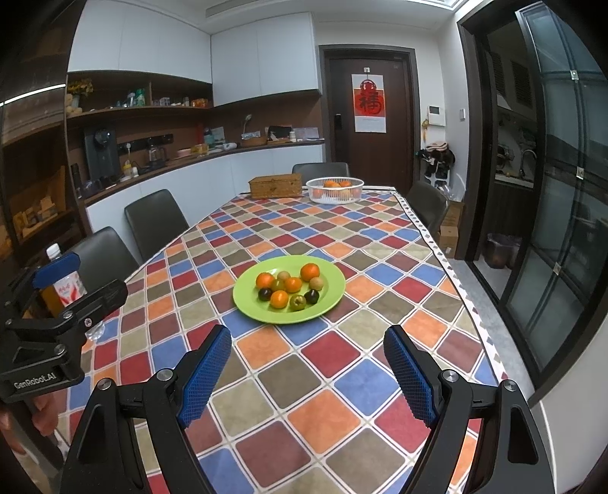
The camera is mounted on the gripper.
Q: Please tell me whether the spot at (464,294) or the spot at (197,159) is farther from the camera. Reply in plain English.
A: The spot at (197,159) is deeper.
Q: In this picture, how far from the camera is the spot at (282,404)? Reply in plain English.
A: 0.26 m from the camera.
Q: I'd like the distance from the camera to the spot at (231,160). Reply in plain English.
A: Maybe 2.04 m.
Q: Find the distance between the spot at (490,282) and the camera. Reply in plain English.
A: Roughly 1.49 m from the viewpoint.
